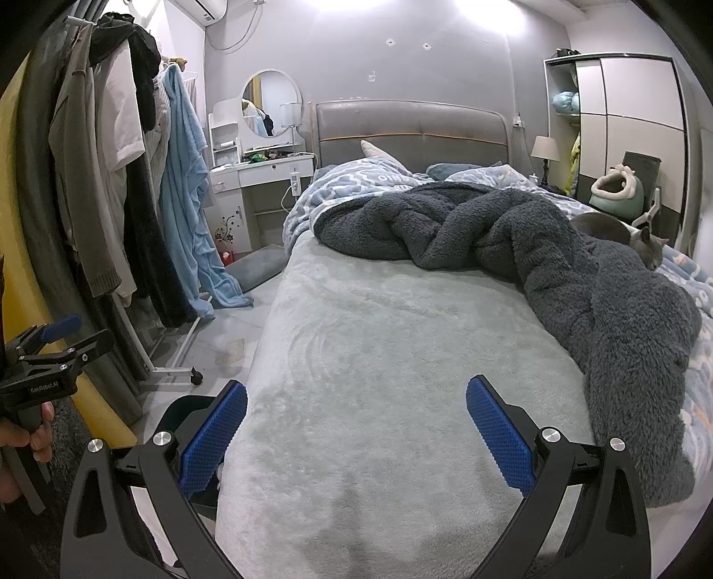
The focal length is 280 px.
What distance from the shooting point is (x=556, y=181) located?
6.132 feet

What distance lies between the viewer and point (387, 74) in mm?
1498

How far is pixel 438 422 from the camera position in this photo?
8.72 inches

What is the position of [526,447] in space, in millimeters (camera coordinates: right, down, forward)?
(52, 44, 62)

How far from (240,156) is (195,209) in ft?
2.92

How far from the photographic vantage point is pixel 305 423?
23.3 cm

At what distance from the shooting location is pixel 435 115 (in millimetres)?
1577

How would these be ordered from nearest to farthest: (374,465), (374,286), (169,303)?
(374,465) → (374,286) → (169,303)

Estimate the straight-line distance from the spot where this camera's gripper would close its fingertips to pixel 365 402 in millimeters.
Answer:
137

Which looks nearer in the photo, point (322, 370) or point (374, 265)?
point (322, 370)

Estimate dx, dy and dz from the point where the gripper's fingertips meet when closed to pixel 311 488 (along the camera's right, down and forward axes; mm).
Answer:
(-36, 109, 43)

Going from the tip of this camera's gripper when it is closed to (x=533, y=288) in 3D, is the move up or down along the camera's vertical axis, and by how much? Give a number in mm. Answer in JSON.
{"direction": "up", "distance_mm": 54}

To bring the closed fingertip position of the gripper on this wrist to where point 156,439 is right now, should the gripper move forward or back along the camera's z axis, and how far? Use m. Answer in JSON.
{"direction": "back", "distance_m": 0.070}

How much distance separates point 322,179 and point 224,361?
2.899 ft

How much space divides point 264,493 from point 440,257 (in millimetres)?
457

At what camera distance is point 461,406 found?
0.23 meters

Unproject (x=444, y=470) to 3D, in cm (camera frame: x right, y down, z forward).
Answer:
(7.0, 13.5, 17.8)

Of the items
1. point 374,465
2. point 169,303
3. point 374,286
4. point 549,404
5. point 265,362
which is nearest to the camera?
point 374,465

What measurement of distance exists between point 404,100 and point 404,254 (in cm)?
175.2

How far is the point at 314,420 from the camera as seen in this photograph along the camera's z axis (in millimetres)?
236

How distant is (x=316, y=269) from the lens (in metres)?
0.55

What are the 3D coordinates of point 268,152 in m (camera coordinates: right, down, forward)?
(-0.592, -1.005, 1.603)

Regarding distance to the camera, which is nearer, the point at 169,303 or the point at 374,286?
the point at 374,286

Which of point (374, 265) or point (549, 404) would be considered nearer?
point (549, 404)

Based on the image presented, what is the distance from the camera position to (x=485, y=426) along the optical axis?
0.09m

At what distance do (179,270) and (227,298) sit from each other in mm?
337

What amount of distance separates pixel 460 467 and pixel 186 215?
125.3 centimetres
